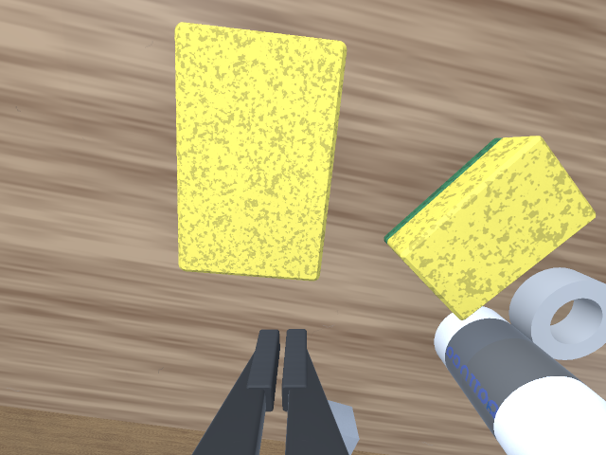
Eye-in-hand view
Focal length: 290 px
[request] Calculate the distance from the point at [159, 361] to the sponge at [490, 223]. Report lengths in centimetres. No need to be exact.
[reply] About 22 cm apart.
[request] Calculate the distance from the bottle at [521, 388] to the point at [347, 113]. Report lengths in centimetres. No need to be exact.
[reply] About 16 cm apart.
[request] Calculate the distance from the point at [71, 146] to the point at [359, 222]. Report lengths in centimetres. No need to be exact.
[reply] About 17 cm apart.
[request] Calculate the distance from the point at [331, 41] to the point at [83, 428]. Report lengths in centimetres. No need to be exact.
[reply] About 148 cm apart.
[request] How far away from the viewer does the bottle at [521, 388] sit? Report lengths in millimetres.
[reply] It's roughly 134 mm from the lens.
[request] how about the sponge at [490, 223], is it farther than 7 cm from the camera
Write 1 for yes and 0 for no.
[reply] 1
